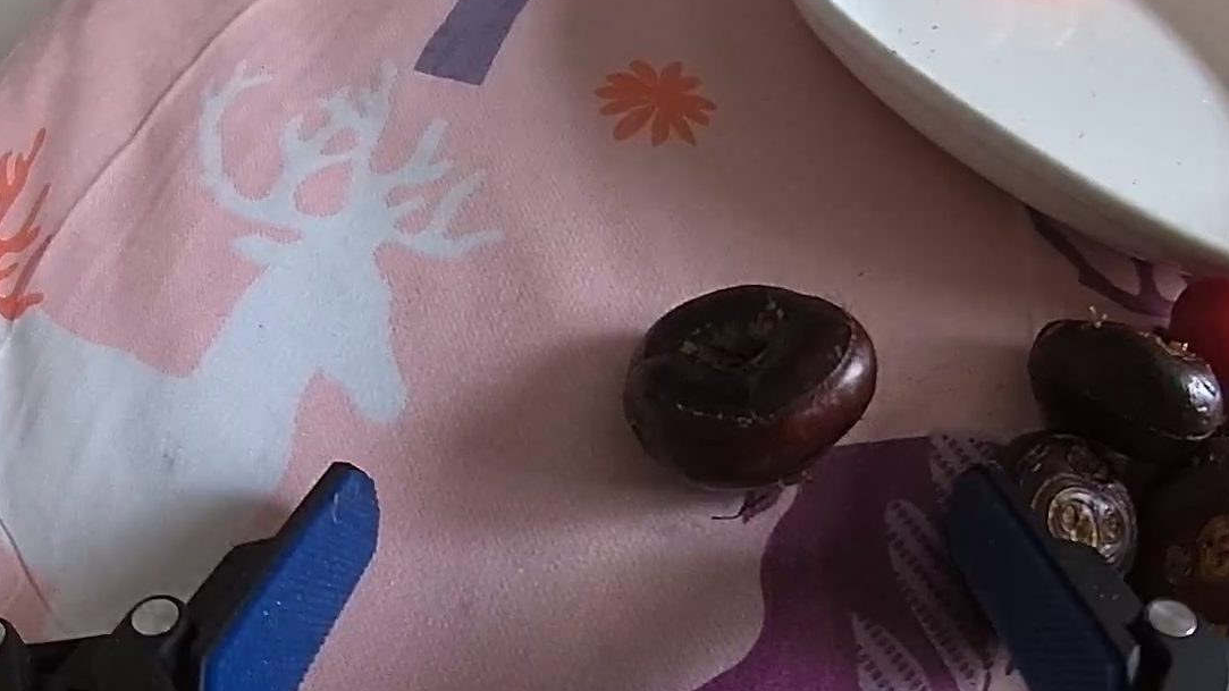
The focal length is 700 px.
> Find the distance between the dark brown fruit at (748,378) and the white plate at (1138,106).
approximately 19.9 cm
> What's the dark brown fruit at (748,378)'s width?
approximately 4.1 cm
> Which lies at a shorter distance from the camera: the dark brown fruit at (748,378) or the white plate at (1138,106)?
the dark brown fruit
